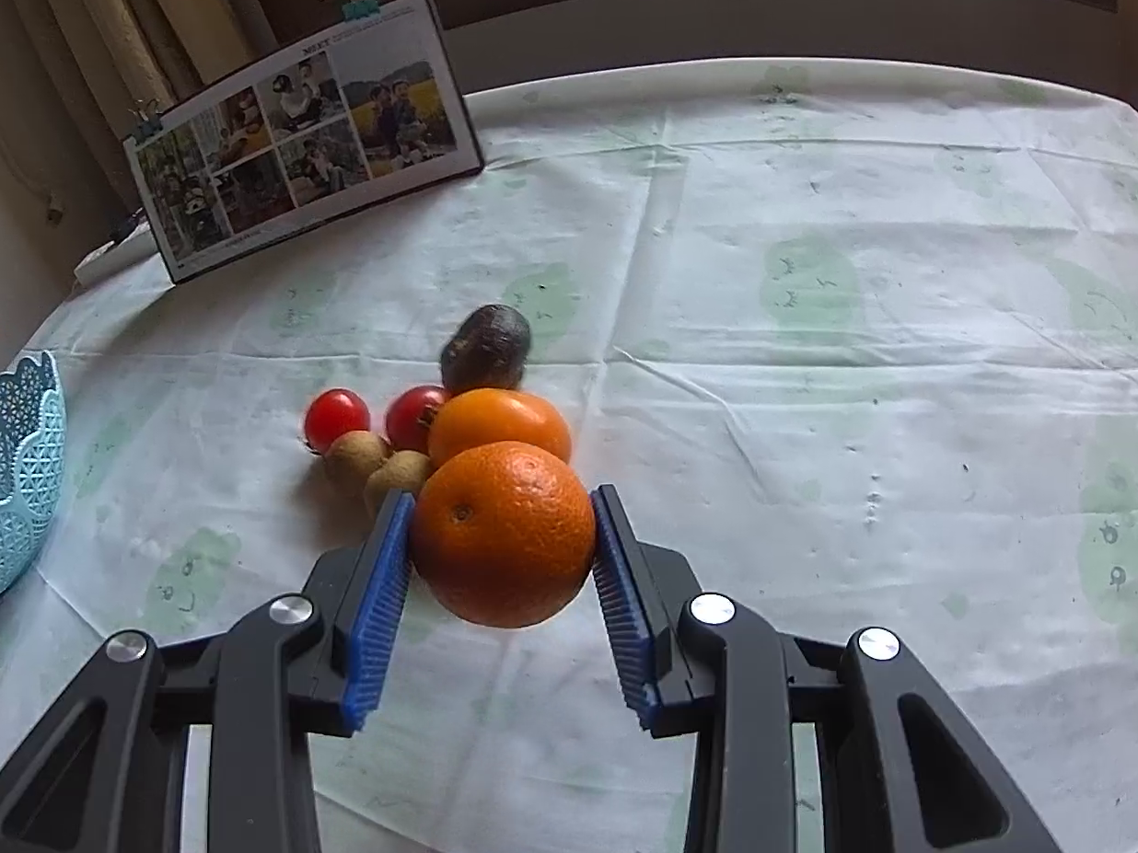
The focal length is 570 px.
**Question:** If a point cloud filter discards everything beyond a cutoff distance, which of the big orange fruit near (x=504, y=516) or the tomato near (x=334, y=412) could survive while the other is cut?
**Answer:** the big orange fruit

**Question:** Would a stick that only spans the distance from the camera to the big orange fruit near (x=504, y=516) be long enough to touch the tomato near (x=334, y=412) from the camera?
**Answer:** no

